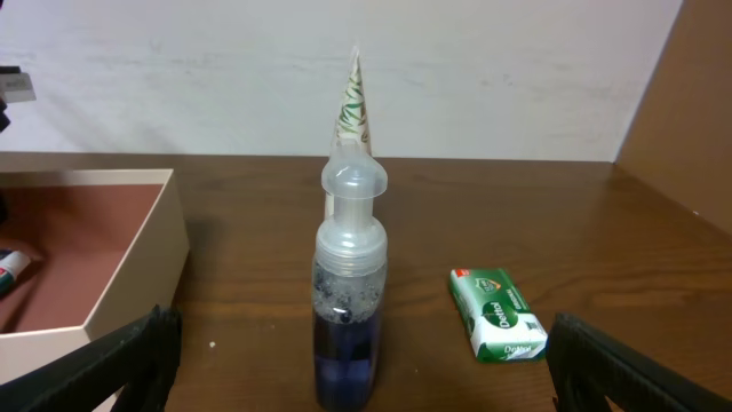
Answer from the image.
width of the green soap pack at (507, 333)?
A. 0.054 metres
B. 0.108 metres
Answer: A
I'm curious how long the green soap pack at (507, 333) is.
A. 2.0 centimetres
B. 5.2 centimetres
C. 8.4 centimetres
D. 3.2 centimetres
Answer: C
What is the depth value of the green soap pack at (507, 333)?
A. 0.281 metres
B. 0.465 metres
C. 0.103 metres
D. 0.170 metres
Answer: A
